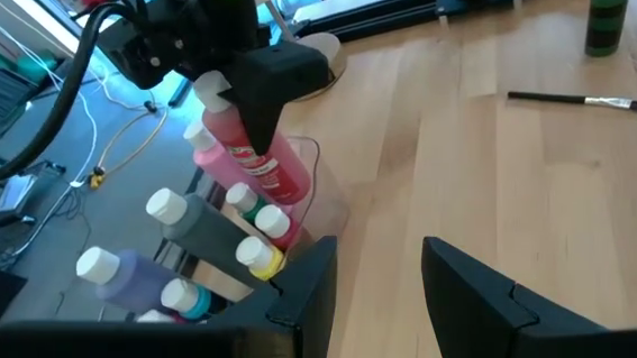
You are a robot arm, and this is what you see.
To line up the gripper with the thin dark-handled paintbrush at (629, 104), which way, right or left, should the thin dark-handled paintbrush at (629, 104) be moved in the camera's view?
left

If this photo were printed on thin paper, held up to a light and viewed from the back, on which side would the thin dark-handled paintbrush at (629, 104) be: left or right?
left

